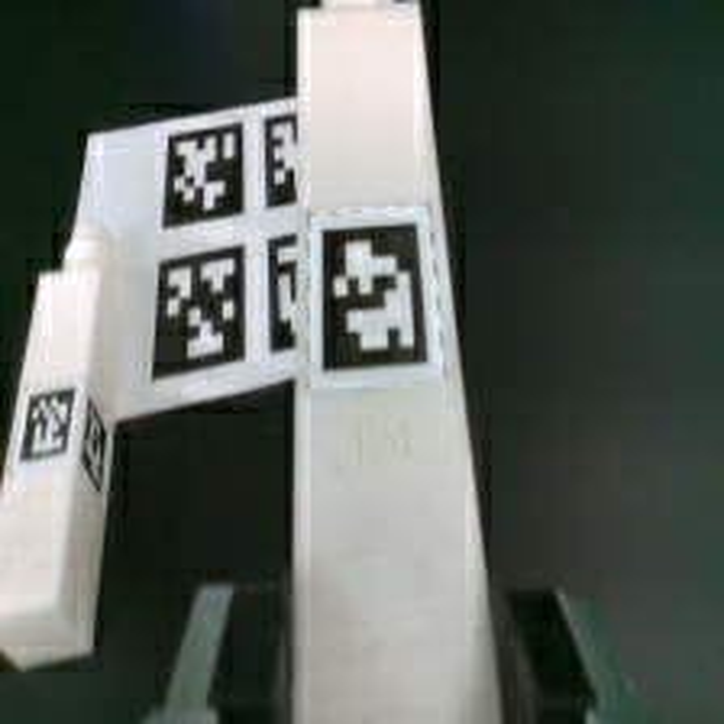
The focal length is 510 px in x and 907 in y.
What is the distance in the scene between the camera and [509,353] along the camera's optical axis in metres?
0.268

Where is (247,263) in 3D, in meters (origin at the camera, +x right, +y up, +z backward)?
(-0.069, 0.030, -0.294)

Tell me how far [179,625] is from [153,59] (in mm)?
238

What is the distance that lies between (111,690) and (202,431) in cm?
7.5

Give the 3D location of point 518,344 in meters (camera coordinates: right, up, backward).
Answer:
(0.080, 0.004, -0.270)

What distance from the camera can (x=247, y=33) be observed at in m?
0.367

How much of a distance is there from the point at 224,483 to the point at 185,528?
0.021 meters

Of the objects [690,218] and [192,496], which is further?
[690,218]

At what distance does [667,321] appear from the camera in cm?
27.1

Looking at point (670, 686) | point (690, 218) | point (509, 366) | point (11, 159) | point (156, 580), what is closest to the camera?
point (670, 686)

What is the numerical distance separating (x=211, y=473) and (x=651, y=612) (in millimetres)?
202

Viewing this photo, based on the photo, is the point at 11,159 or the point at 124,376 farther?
the point at 11,159

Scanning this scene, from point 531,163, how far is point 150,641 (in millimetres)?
256

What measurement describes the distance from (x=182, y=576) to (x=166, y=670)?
2.4 centimetres

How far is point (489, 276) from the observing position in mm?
286

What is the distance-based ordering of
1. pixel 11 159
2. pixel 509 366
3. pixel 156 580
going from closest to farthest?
1. pixel 156 580
2. pixel 509 366
3. pixel 11 159

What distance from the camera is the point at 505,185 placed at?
0.309 metres

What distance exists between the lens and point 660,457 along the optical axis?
9.63 inches

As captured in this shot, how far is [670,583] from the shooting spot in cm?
22.4

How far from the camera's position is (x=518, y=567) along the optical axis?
229 mm

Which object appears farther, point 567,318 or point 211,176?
point 211,176

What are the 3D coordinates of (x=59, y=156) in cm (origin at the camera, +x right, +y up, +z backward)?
(-19.7, 7.2, -32.8)

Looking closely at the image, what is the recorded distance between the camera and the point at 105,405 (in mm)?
250
